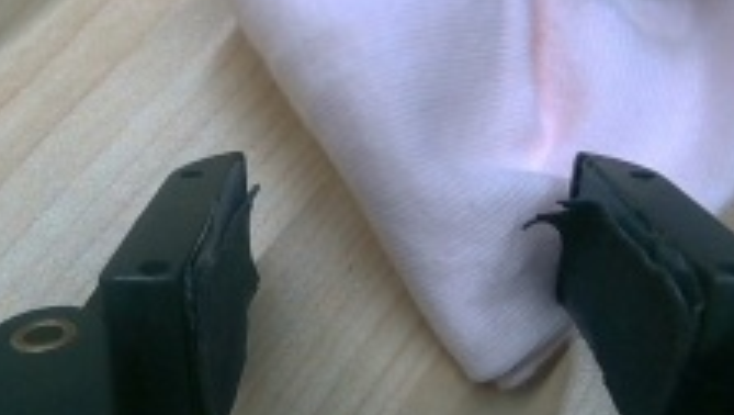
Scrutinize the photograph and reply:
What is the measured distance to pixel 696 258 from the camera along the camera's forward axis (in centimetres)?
6.5

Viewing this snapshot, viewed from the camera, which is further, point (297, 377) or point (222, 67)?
point (222, 67)

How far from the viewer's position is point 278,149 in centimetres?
11.9

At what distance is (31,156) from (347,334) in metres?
0.059

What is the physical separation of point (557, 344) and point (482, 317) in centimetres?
1.5

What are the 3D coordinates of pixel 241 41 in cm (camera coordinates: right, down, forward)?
(-2.3, -3.0, 13.0)

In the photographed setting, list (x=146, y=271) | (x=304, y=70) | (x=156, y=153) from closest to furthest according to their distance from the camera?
(x=146, y=271) < (x=304, y=70) < (x=156, y=153)

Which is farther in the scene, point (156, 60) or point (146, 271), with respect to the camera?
point (156, 60)

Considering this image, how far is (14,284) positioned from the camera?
0.104m

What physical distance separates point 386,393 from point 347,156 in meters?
0.035

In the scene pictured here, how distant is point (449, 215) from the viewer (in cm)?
9.1

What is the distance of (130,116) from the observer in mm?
120

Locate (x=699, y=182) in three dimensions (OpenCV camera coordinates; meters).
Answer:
(0.047, -0.003, 0.102)

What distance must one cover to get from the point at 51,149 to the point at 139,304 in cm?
5.7

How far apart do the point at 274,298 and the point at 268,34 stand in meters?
0.038

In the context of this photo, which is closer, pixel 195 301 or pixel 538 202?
pixel 195 301

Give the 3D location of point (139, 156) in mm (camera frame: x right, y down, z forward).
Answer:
(-37, -8, 117)

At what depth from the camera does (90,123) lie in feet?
0.390

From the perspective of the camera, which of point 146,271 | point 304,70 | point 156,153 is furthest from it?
point 156,153

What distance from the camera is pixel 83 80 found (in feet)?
0.402

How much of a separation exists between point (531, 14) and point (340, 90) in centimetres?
3.5

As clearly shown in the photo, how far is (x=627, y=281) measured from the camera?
7.5cm

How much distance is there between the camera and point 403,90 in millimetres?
92
